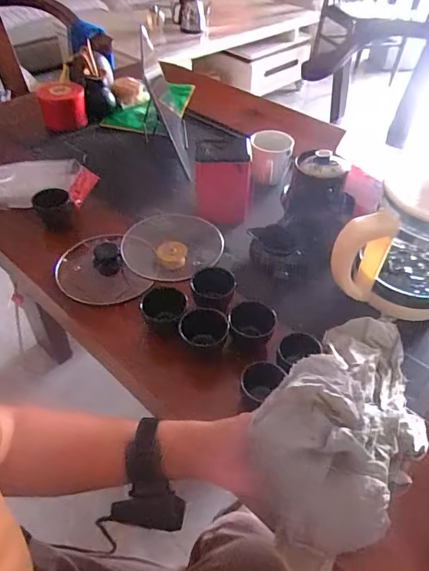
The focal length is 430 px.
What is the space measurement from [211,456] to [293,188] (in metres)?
0.443

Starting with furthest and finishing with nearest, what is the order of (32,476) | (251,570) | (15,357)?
(15,357)
(251,570)
(32,476)

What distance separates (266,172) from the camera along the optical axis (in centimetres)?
86.3

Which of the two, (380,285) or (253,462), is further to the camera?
(380,285)

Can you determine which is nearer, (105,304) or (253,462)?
(253,462)

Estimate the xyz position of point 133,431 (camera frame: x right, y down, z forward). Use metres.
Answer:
(-0.085, 0.153, 0.453)

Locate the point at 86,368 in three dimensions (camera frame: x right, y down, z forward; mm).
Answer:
(-430, 280, 1465)

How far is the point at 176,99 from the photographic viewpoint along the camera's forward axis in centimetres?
115.8

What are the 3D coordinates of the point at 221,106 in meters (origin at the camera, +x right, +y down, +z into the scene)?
(0.020, -0.502, 1.214)

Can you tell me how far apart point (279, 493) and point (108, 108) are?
3.292 feet

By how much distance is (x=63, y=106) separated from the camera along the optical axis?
3.344 feet

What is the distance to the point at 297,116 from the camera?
113.5cm

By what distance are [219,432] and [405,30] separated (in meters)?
2.036

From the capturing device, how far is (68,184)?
82.7 cm

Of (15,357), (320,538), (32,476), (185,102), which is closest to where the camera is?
(320,538)

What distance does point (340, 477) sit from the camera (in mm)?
376

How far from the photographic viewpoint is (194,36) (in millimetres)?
2443

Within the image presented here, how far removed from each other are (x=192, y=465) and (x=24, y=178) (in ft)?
2.016

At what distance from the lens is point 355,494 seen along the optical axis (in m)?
0.377

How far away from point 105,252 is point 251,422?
379 mm

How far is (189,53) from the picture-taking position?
8.165 feet

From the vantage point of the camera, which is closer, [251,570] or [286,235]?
[251,570]

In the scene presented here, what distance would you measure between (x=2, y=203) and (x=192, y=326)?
0.478m
